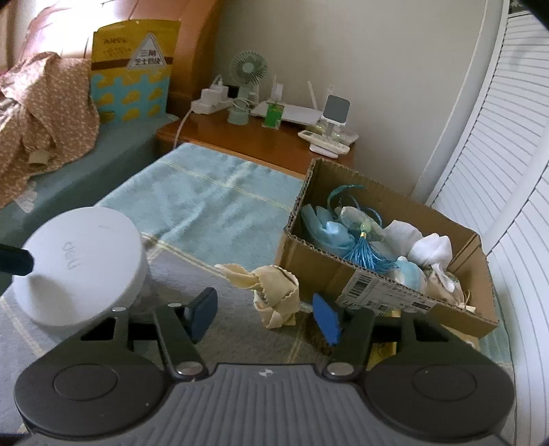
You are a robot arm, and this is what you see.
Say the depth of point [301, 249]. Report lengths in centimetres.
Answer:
18.0
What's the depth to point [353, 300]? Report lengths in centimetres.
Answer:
19.5
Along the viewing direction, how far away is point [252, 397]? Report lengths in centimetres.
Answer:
4.5
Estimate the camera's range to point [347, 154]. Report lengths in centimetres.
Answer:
67.1
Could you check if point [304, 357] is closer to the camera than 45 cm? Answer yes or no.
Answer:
yes
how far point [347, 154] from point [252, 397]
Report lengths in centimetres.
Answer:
71.6
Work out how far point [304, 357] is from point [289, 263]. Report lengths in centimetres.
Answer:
7.5
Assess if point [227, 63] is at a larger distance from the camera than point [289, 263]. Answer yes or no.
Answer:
yes
